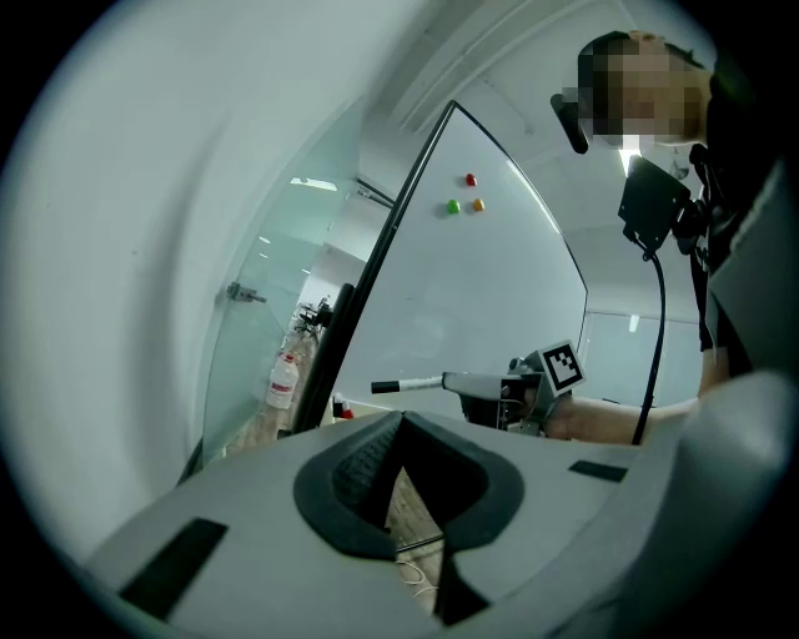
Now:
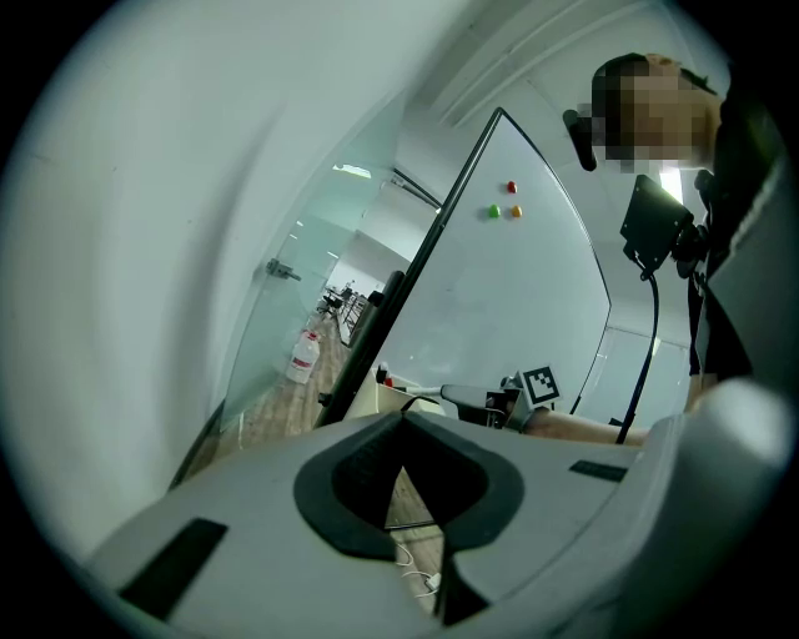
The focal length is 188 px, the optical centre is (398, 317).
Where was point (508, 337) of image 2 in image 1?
[485, 340]
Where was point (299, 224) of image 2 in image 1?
[265, 241]
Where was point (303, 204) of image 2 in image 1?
[262, 221]
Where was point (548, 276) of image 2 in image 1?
[520, 269]
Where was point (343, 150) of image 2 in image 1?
[301, 162]
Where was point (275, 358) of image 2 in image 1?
[252, 385]
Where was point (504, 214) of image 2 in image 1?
[465, 208]
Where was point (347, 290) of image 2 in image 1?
[324, 306]
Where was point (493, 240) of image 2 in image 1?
[455, 237]
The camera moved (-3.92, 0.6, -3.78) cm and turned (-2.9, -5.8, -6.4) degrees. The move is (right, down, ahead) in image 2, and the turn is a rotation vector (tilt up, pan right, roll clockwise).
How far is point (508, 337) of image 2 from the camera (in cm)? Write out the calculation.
Same point in image 1: (485, 340)
Lens distortion: too large to triangulate
Depth ≈ 42.3 cm
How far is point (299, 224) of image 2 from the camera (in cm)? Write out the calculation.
Same point in image 1: (265, 241)
Lens distortion: too large to triangulate
Depth ≈ 78.4 cm
